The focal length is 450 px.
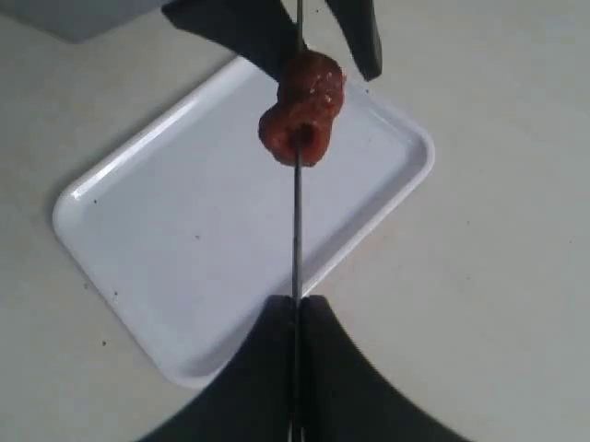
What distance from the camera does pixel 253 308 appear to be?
320mm

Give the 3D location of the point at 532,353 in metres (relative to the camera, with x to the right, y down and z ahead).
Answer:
(0.154, 0.097, 0.296)

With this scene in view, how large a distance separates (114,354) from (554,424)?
0.285 metres

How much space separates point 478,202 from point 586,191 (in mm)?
79

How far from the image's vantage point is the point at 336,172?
36.1 centimetres

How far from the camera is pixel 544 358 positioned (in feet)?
0.966

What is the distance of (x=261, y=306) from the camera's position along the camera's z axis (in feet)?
1.052

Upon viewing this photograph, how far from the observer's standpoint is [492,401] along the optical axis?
286 mm

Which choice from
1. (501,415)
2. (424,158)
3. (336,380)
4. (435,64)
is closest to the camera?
(336,380)

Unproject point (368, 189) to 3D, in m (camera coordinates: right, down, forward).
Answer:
(0.058, -0.011, 0.353)

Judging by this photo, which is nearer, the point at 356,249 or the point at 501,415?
the point at 501,415

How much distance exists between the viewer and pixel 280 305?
0.109 metres

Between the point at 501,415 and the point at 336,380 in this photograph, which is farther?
the point at 501,415

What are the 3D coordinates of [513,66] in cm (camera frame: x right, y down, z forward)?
(18.9, -11.7, 39.3)

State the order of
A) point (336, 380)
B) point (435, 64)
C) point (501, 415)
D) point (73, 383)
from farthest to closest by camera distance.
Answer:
point (435, 64)
point (73, 383)
point (501, 415)
point (336, 380)

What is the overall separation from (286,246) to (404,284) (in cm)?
8.9

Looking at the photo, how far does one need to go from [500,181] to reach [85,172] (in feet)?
1.084

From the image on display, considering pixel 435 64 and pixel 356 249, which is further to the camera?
pixel 435 64

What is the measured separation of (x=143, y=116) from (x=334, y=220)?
19.2 centimetres

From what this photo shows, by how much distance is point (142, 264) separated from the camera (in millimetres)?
340

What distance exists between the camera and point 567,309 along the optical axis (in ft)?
1.005

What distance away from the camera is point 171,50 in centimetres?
42.7

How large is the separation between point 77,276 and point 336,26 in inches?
12.21
